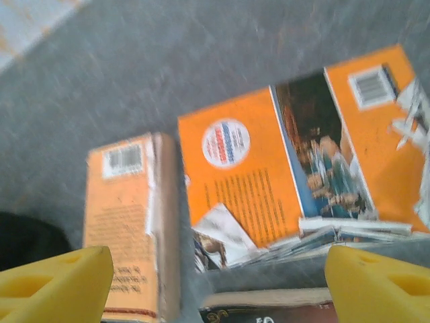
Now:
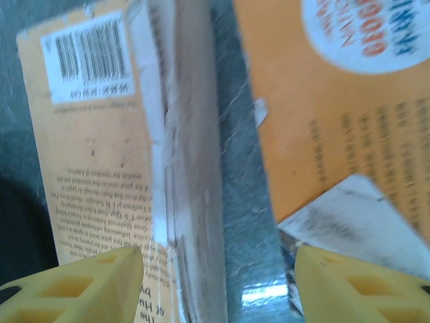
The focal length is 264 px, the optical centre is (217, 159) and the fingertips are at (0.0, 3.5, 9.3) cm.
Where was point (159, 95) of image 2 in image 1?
[154, 170]
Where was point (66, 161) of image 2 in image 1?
[102, 205]
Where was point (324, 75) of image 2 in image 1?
[208, 167]
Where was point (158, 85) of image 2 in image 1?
[154, 166]
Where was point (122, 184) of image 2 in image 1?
[131, 210]
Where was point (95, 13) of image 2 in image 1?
[130, 141]
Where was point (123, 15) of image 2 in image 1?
[141, 142]
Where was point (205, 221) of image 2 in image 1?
[169, 226]
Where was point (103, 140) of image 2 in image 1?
[124, 191]
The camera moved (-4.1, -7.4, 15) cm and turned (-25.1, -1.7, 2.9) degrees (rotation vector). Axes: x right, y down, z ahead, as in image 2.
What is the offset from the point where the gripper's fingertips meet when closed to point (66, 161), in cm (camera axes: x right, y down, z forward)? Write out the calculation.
Match in image 1: (102, 205)
Lens distortion: small
Without the rotation = (102, 205) rotated by (25.1, 1.7, -2.9) degrees = (109, 93)
Disparity in y = 93 − 161 = -68 px
Pixels from centre = 93 − 159 = -66 px
Depth = (focal length × move down − pixels from centre × move ahead) / disparity = (264 × (-7.4) − (-66) × 15) / (-68) = (-1953.6 − (-990)) / (-68) = -963.6 / (-68) = 14.2 cm
Right of the camera = (x − centre x) × depth / focal length = (66 − 217) × 14.2 / 264 = -8.1 cm
Down from the camera = (y − centre y) × depth / focal length = (161 − 159) × 14.2 / 264 = 0.1 cm
Offset = (right, down, depth) − fingertips = (-8.1, 0.1, 14.2) − (0.0, 3.5, 9.3) = (-8.1, -3.4, 4.9) cm
Would the fingertips close on that exact spot? no
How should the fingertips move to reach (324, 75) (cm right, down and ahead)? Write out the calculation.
Match in image 1: (208, 167)
Lens distortion: small
Without the rotation = (208, 167) rotated by (25.1, 1.7, -2.9) degrees = (213, 45)
Disparity in x = 213 − 324 = -111 px
Pixels from centre = 213 − 217 = -4 px
Depth = (focal length × move right − pixels from centre × move ahead) / disparity = (264 × (-4.1) − (-4) × 15) / (-111) = (-1082.4 − (-60)) / (-111) = -1022.4 / (-111) = 9.2 cm
Right of the camera = (x − centre x) × depth / focal length = (324 − 217) × 9.2 / 264 = 3.7 cm
Down from the camera = (y − centre y) × depth / focal length = (75 − 159) × 9.2 / 264 = -2.9 cm
Offset = (right, down, depth) − fingertips = (3.7, -2.9, 9.2) − (0.0, 3.5, 9.3) = (3.7, -6.4, -0.1) cm
Would the fingertips close on that exact spot? no
